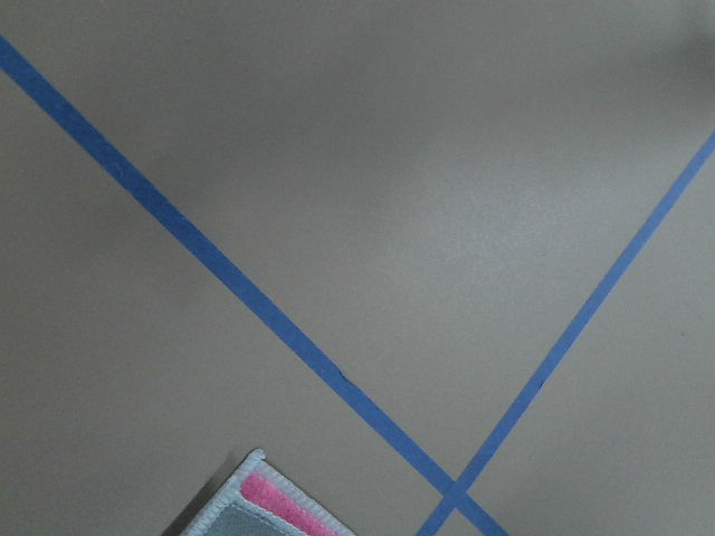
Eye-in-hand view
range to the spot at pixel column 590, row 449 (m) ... 0.327
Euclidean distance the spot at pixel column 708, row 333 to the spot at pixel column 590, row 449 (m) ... 0.126
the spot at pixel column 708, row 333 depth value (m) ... 0.362
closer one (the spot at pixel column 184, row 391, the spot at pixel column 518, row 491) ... spot at pixel column 184, row 391
